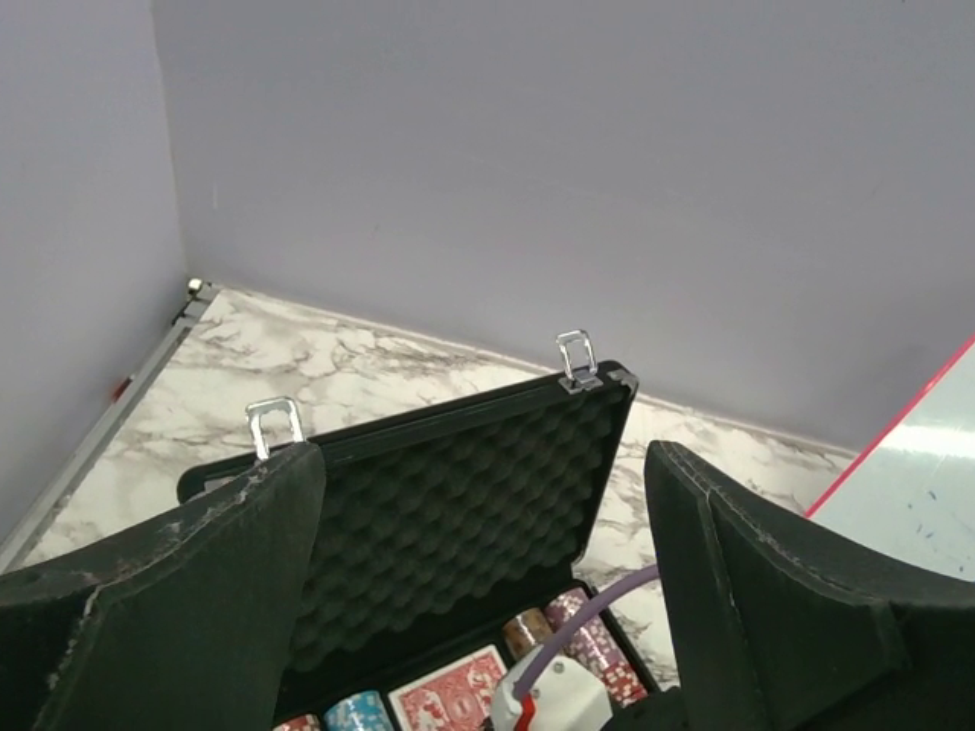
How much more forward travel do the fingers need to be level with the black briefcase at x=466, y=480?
~14.9 centimeters
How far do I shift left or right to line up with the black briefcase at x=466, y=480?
left 2.7 centimeters
